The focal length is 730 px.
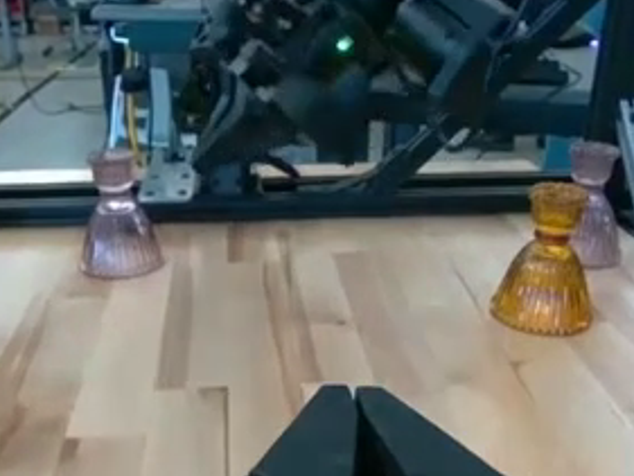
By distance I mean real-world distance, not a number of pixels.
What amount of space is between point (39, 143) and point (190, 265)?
3.345 meters

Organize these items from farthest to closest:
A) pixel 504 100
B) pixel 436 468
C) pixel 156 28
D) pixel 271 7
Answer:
1. pixel 156 28
2. pixel 504 100
3. pixel 271 7
4. pixel 436 468

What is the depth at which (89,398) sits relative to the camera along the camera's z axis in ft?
1.364

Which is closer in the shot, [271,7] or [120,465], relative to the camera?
[120,465]

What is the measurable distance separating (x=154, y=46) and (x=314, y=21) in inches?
26.14

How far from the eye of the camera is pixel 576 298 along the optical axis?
499 millimetres

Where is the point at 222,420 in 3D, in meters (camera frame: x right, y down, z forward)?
(-0.053, 0.102, 0.398)

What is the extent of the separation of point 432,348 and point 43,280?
0.303 metres

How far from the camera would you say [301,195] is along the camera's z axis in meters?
0.690

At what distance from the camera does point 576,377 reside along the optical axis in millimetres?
447

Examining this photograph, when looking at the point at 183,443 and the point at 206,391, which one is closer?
the point at 183,443

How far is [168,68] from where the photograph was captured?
1114 mm

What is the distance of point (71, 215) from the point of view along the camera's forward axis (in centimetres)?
67.0

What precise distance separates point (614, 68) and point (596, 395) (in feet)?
1.116

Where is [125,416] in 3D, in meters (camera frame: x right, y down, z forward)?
(-0.108, 0.100, 0.400)

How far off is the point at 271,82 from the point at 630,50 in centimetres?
33.8

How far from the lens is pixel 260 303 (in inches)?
20.88

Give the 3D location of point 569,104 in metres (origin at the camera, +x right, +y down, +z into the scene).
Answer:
(0.305, -0.160, 0.910)

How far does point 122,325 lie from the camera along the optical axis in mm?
494

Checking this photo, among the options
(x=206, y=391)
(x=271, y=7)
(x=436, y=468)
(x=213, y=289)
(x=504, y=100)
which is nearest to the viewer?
(x=436, y=468)

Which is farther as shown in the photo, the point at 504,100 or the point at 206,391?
the point at 504,100

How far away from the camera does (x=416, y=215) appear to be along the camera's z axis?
705 mm

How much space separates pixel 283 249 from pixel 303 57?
0.188m
